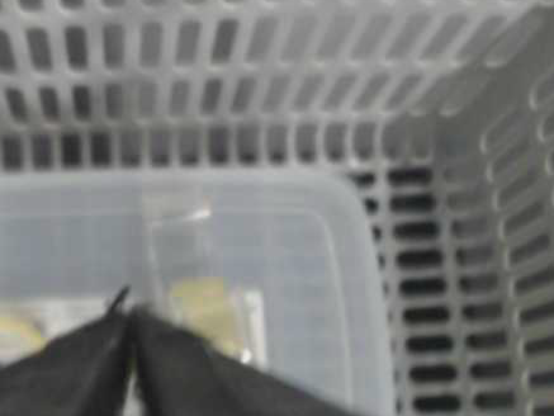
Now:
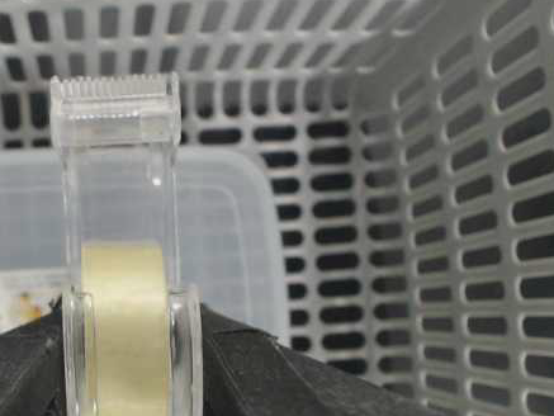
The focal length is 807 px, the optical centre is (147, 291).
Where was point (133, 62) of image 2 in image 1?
[206, 97]
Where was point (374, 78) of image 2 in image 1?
[458, 120]
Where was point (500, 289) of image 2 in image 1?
out of view
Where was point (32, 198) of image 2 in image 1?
[101, 218]
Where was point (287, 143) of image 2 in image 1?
[366, 190]
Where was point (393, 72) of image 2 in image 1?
[482, 111]
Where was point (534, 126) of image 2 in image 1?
out of view
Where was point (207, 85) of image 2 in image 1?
[279, 129]
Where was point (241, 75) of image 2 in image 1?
[316, 117]
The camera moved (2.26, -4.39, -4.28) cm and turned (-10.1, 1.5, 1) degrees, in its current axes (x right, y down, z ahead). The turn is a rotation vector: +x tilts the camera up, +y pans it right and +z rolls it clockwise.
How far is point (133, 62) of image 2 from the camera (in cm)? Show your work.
Match in image 1: (206, 97)
Lens distortion: small
Without the rotation = (206, 97) rotated by (10.1, -1.5, -1) degrees = (183, -62)
Disparity in y = -62 - 62 = -124 px
Pixels from centre = -62 - 291 = -353 px
Depth = (focal length * move down - pixels from centre * move ahead) / disparity = (807 * (-4.39) - (-353) * (-4.28)) / (-124) = (-3542.73 - 1510.84) / (-124) = -5053.57 / (-124) = 40.8 cm
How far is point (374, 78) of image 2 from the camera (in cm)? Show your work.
Match in image 1: (458, 120)
Lens distortion: small
Without the rotation = (458, 120) rotated by (10.1, -1.5, -1) degrees = (446, -39)
Disparity in y = -39 - 78 = -117 px
Pixels from centre = -39 - 291 = -330 px
Depth = (focal length * move down - pixels from centre * move ahead) / disparity = (807 * (-4.39) - (-330) * (-4.28)) / (-117) = (-3542.73 - 1412.4) / (-117) = -4955.13 / (-117) = 42.4 cm
